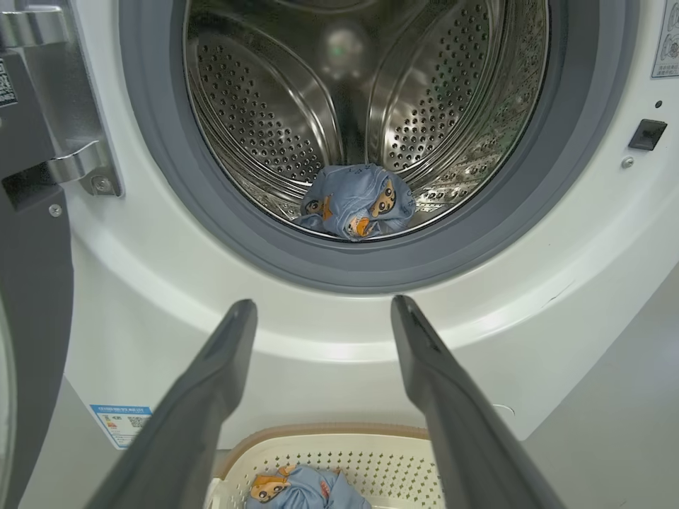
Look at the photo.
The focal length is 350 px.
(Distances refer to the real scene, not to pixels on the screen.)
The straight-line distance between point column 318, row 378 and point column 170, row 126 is 26.2cm.
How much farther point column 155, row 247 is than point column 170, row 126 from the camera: 5.0cm.
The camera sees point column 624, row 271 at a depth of 29.4cm.
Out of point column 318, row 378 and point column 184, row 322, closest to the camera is point column 184, row 322.
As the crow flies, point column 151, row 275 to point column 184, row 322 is 4.8cm.
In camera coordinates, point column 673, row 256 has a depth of 28.9cm.
